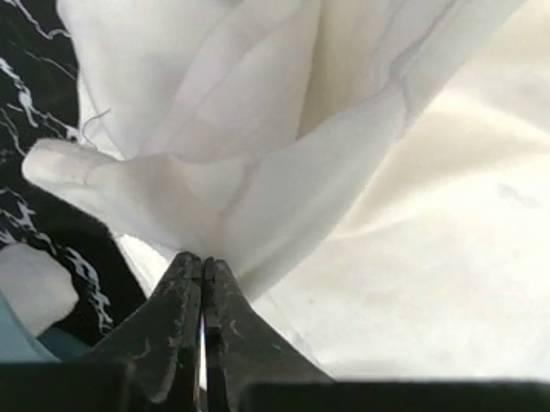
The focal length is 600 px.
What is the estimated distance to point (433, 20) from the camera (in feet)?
0.552

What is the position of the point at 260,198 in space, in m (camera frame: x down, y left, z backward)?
(-0.002, 0.004, -0.147)

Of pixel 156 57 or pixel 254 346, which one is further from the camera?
pixel 156 57

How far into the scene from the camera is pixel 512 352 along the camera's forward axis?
23.7 centimetres

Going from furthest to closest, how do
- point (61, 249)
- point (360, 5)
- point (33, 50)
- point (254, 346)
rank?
1. point (61, 249)
2. point (33, 50)
3. point (360, 5)
4. point (254, 346)

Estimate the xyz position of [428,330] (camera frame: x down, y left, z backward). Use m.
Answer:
(0.049, -0.060, -0.246)

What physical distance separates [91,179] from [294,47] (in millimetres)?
83

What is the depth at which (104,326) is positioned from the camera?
0.305ft

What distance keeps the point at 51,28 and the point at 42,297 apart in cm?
14.2

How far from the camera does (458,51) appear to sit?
181 millimetres

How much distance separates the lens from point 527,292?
22.3 cm

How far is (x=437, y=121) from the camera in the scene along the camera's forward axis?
0.207m

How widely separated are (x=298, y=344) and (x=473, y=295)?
0.160 metres

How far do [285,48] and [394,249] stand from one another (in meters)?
0.091

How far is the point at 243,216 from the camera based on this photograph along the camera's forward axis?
146mm

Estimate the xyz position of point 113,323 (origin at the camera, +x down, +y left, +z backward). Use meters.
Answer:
(0.019, 0.026, -0.095)

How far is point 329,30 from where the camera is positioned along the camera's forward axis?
7.88 inches

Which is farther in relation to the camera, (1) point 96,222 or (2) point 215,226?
(1) point 96,222

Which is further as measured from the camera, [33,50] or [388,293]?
[33,50]

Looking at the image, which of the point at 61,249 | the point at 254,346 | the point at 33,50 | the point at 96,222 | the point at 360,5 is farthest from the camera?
the point at 61,249

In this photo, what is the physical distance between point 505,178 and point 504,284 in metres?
0.044

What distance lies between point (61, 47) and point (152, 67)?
0.312 ft

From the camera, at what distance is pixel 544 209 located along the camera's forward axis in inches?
8.11
